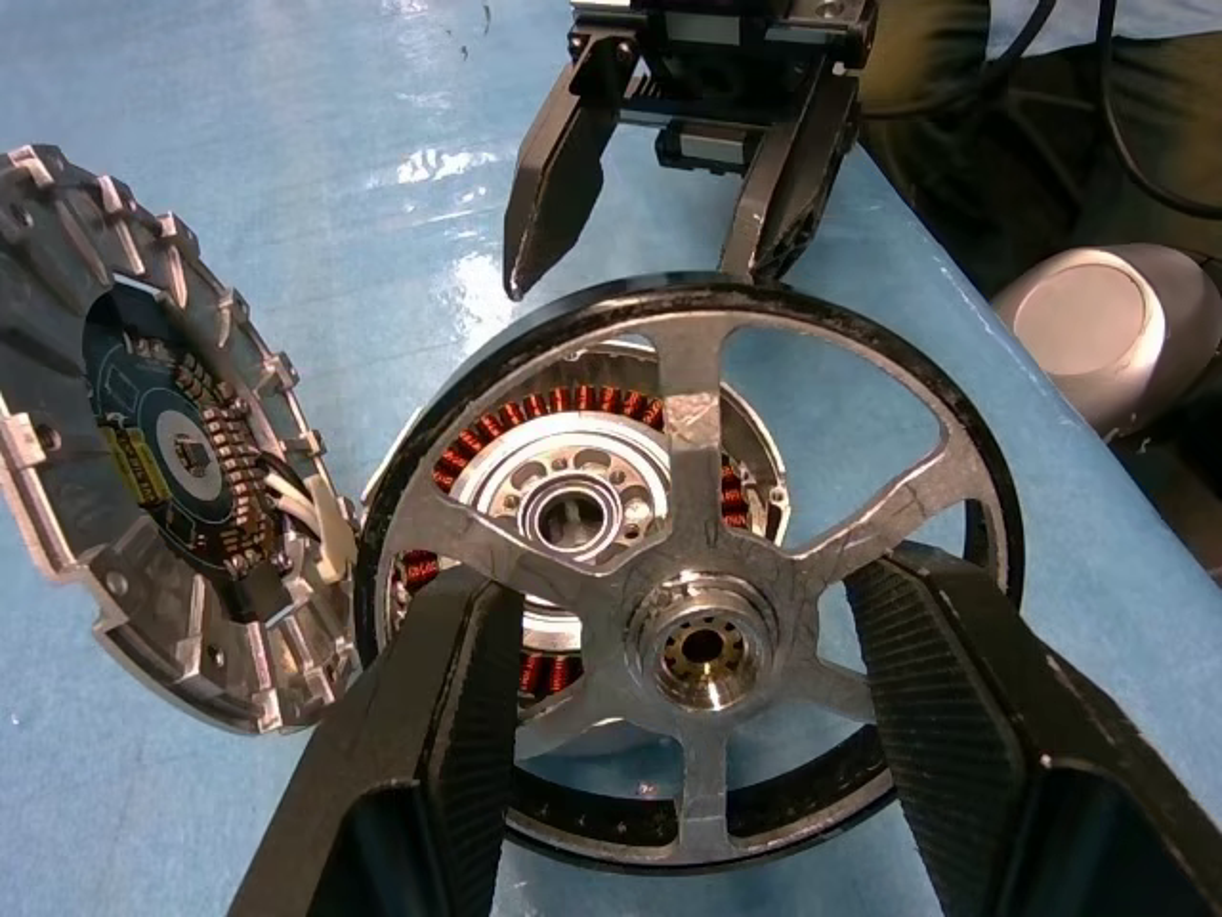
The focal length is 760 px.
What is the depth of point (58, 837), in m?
0.17
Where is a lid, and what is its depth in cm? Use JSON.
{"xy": [167, 486], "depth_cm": 10.6}
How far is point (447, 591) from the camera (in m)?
0.09
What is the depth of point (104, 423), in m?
0.10
